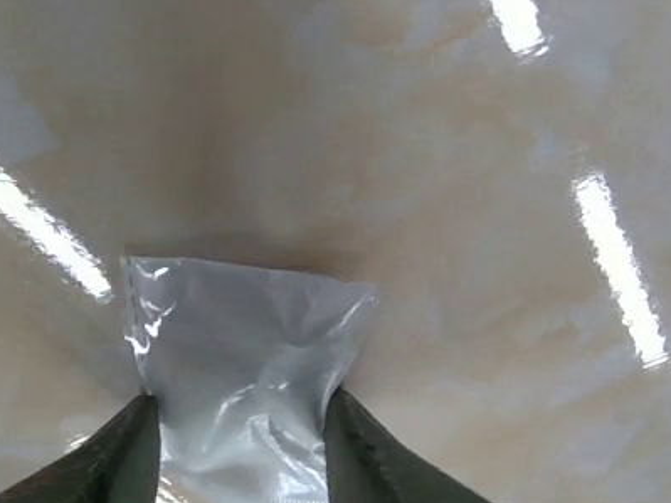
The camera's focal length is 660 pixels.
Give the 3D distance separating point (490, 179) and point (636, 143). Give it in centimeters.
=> approx. 2.4 centimeters
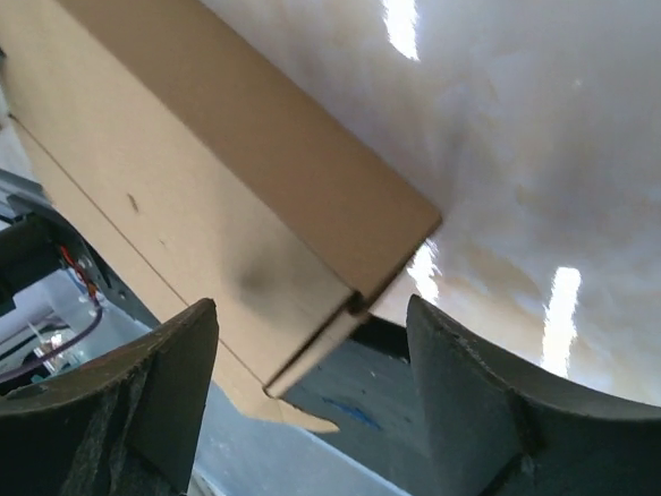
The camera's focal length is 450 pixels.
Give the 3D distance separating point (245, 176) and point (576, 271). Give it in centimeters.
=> approx. 9.7 centimeters
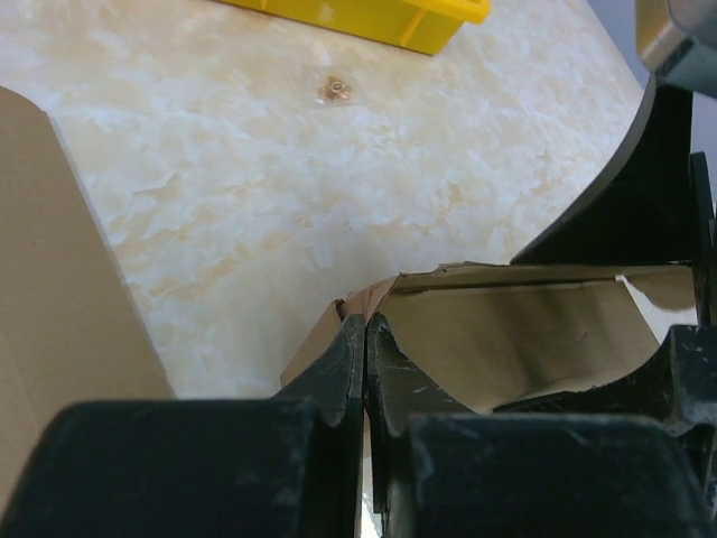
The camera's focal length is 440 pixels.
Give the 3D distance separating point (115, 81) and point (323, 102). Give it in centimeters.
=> approx. 13.7 centimeters
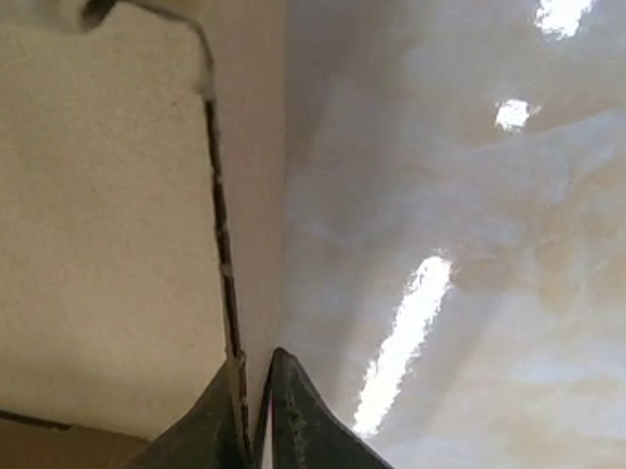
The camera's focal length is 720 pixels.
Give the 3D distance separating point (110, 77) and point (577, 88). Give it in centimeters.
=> approx. 8.4 centimeters
